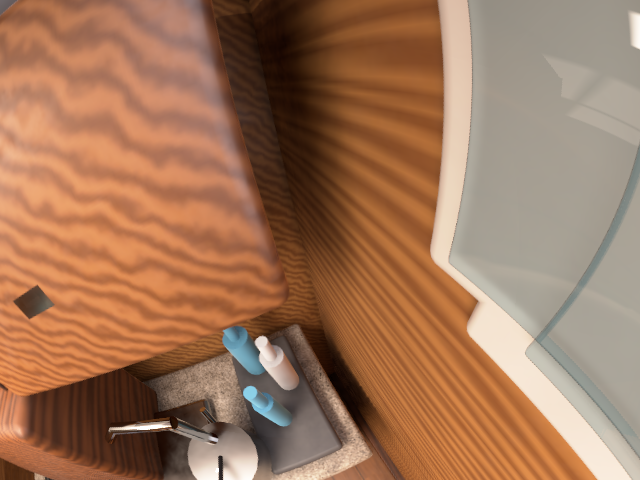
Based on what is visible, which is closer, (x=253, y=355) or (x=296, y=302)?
(x=253, y=355)

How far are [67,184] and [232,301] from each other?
265 mm

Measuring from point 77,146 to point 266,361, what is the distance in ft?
2.488

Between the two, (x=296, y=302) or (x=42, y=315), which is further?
(x=296, y=302)

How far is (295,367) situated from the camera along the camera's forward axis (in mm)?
944

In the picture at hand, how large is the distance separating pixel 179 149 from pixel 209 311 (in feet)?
0.745

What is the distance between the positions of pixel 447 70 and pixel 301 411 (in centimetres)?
101.5

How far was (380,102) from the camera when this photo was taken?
0.252 metres

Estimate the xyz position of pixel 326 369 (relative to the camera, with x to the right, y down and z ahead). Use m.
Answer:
(0.047, 0.943, 1.682)

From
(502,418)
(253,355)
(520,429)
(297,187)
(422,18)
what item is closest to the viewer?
(422,18)

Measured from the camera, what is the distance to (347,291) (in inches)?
25.84

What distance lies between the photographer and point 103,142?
0.167m

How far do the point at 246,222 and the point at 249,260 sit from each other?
5.5 centimetres

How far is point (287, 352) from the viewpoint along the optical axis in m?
1.004

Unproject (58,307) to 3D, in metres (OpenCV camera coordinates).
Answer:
(-0.362, 0.093, 0.207)

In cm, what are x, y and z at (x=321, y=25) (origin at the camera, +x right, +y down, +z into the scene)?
(0.2, -30.2, 26.8)

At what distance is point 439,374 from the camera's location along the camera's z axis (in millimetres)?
347

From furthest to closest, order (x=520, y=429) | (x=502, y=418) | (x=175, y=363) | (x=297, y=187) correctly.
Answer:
1. (x=175, y=363)
2. (x=297, y=187)
3. (x=502, y=418)
4. (x=520, y=429)

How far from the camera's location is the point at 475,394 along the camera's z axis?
26.4 cm

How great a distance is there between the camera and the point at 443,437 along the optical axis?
1.294 ft

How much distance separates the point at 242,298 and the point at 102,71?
1.083 ft

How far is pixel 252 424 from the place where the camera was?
2.644ft
